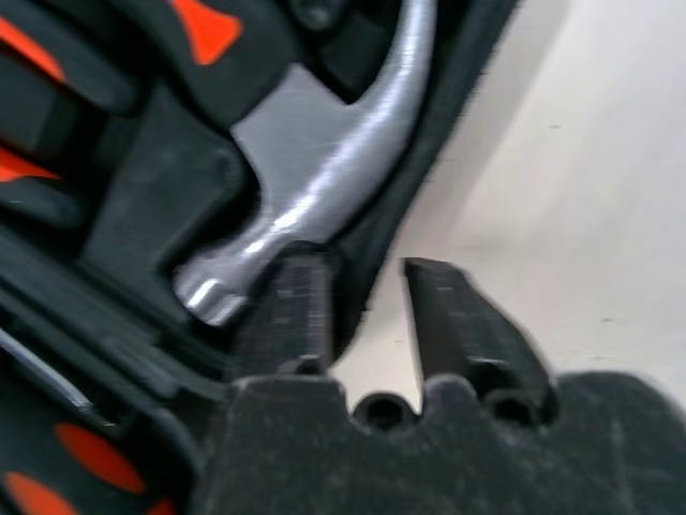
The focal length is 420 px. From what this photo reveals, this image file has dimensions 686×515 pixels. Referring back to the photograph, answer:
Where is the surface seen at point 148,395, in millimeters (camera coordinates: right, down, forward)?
(-55, 41, 123)

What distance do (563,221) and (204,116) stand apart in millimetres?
100

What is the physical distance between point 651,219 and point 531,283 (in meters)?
0.035

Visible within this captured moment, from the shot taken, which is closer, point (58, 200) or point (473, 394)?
point (473, 394)

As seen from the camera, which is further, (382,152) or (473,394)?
(382,152)

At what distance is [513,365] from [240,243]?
71 mm

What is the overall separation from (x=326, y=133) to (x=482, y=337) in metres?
0.059

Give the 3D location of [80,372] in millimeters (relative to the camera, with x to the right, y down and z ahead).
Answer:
(-76, 35, 124)

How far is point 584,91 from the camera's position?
0.370 feet

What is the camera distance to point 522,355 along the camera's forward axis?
7.1cm

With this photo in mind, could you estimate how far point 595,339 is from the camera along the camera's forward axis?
11.9 cm

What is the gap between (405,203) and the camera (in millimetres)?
108

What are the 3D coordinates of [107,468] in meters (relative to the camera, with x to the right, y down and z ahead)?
(-0.069, 0.064, 0.126)

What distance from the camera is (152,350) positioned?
0.378 feet

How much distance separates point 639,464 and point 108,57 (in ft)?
0.441

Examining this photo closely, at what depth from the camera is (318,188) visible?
0.103 meters

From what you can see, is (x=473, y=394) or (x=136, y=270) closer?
(x=473, y=394)

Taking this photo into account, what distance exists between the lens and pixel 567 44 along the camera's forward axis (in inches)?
4.43

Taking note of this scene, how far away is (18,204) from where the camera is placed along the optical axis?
0.371ft

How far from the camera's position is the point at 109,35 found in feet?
0.359

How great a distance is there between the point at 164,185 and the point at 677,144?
5.33 inches
